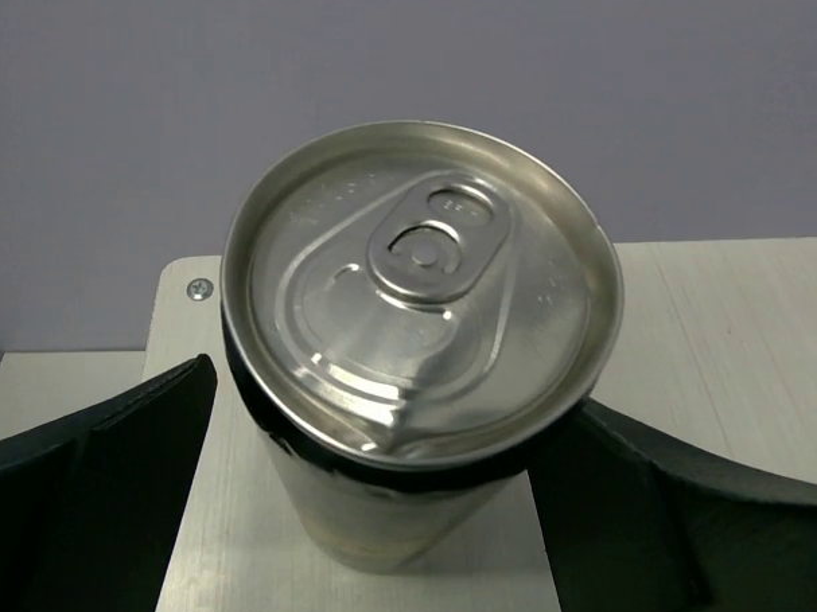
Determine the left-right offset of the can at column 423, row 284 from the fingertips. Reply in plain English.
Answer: Compared with the fingertips, the can at column 423, row 284 sits off to the side by 12 mm to the right.
